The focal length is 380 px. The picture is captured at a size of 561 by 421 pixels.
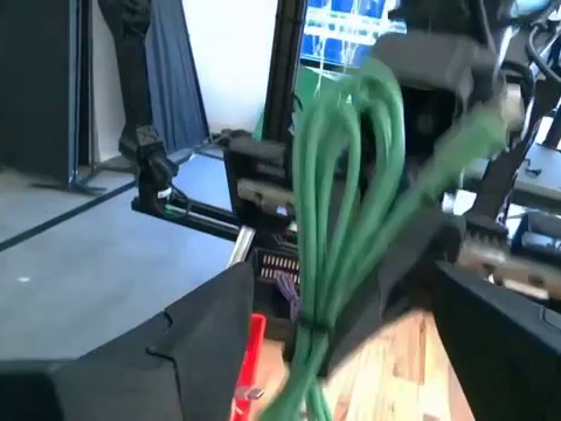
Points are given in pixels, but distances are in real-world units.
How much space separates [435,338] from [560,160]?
855 millimetres

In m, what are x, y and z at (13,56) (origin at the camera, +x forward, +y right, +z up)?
(2.394, -1.596, 0.923)

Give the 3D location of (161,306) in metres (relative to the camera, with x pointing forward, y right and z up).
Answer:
(1.719, -0.520, -0.427)

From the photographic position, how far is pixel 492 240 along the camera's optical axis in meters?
0.164

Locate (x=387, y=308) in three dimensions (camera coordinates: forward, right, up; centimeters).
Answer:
(15.5, 4.5, -4.1)

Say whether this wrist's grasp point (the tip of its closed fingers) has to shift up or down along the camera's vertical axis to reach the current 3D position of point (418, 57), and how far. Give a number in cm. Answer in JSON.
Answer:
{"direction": "up", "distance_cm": 8.4}

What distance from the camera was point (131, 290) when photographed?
70.61 inches

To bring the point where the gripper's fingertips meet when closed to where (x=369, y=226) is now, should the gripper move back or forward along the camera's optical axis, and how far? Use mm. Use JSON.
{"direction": "forward", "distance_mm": 35}

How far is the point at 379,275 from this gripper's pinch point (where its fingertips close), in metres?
0.043

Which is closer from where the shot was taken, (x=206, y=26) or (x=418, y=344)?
(x=418, y=344)

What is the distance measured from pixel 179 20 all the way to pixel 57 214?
1.705 m

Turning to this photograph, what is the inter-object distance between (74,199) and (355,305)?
8.792ft

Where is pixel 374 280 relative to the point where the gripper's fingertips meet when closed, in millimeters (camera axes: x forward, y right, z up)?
(37, 17, -8)

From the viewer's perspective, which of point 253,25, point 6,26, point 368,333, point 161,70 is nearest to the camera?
point 368,333

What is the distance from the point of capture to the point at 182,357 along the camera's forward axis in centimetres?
6.2

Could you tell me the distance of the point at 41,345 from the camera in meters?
1.474

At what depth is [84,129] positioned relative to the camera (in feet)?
8.670

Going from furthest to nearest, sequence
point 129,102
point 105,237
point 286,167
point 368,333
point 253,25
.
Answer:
point 253,25, point 105,237, point 129,102, point 286,167, point 368,333

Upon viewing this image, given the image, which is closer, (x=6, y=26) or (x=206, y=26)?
(x=6, y=26)

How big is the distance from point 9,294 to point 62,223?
588mm

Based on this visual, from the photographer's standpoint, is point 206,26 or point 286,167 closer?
point 286,167

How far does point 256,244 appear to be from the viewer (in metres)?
0.675

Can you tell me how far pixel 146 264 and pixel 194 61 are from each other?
2.077 m

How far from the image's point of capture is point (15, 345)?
57.68 inches

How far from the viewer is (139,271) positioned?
1.920m

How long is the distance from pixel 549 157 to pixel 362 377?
1006 mm

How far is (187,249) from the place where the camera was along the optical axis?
2.129 metres
